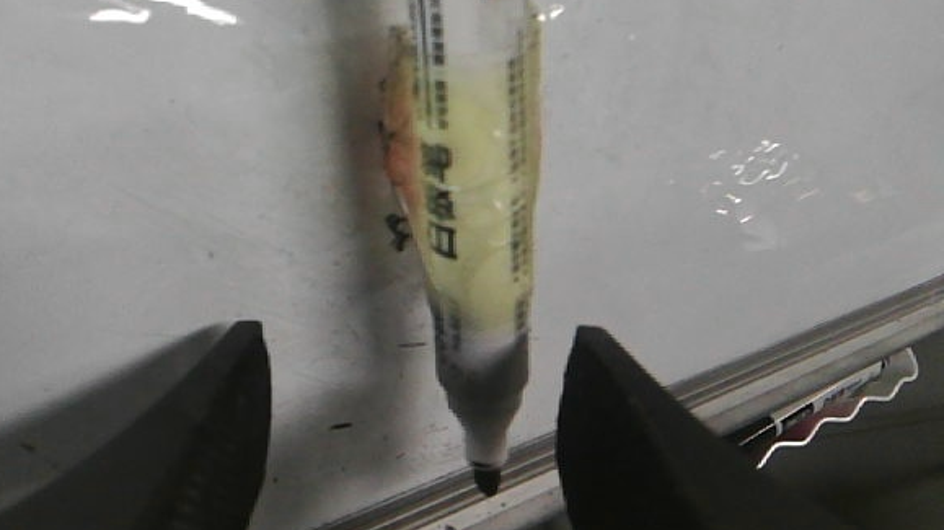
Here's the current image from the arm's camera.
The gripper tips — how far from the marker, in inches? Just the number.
1.6
